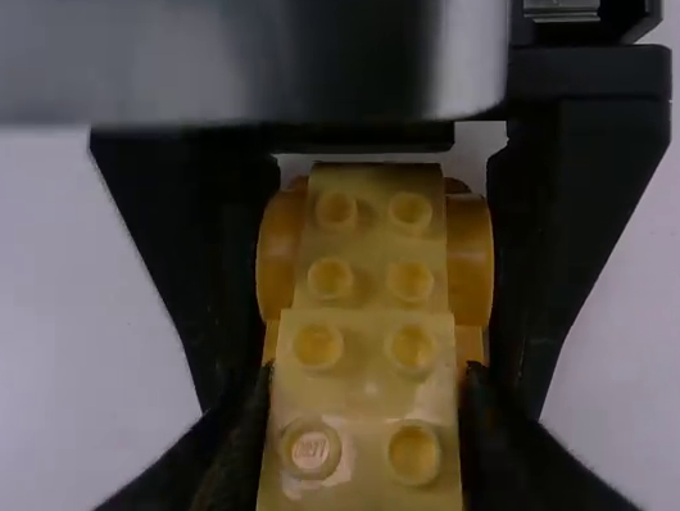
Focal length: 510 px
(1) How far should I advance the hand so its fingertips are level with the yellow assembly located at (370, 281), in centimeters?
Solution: 1.2
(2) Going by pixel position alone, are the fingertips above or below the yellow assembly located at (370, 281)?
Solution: below
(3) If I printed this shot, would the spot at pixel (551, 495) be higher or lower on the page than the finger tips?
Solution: lower
